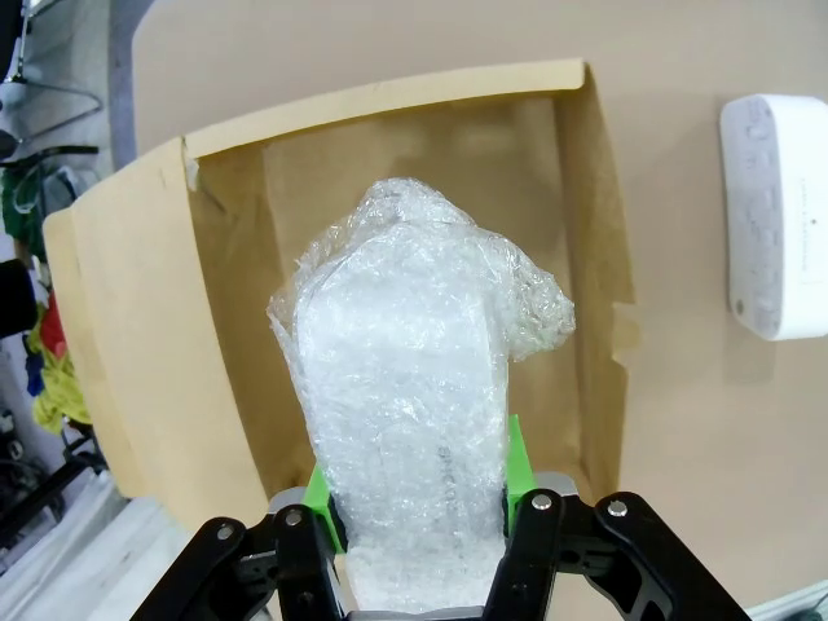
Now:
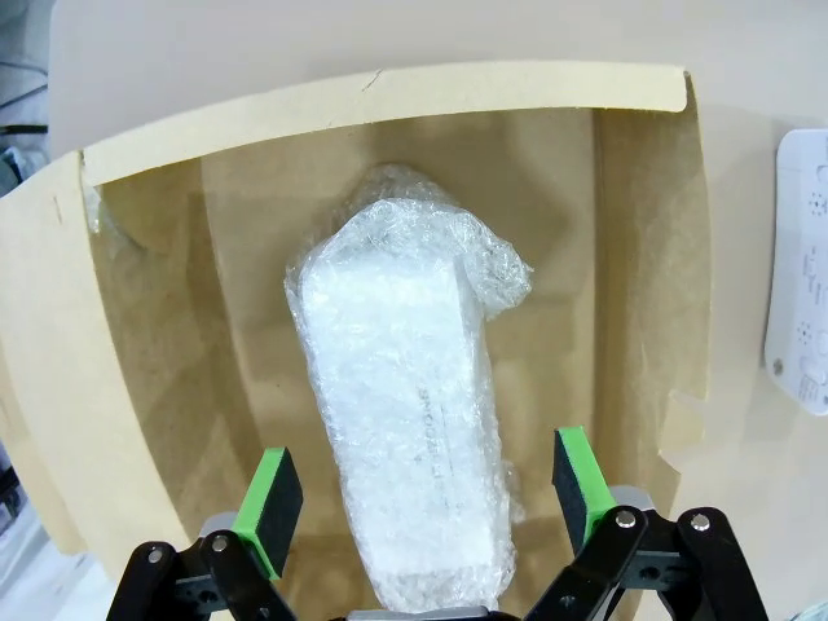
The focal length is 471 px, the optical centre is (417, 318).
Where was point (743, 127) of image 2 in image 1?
[686, 106]
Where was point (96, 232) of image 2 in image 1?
[193, 190]
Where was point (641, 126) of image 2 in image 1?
[577, 107]
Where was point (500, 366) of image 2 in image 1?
hidden
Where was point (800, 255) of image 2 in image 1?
[744, 207]
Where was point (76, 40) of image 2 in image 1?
[155, 63]
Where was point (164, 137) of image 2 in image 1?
[246, 127]
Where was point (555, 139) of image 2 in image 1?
[526, 127]
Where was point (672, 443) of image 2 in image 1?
[620, 346]
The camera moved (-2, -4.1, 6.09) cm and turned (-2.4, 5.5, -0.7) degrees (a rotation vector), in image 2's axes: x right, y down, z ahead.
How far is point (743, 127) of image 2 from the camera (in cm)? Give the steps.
Same point in image 1: (686, 106)
Lens distortion: too large to triangulate
Depth ~ 18.2 cm
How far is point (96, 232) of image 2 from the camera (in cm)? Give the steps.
Same point in image 1: (193, 190)
Lens distortion: too large to triangulate
Depth ~ 12.5 cm
